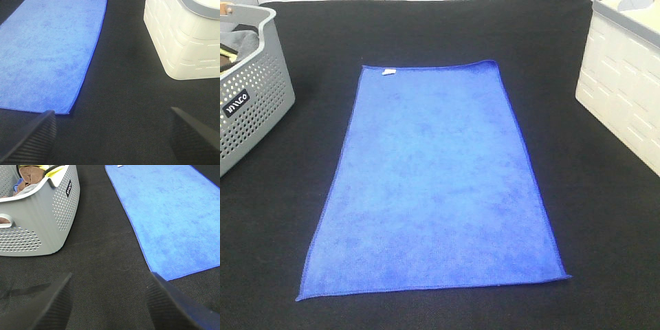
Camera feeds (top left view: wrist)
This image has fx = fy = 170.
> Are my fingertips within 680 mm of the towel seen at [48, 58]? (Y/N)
Y.
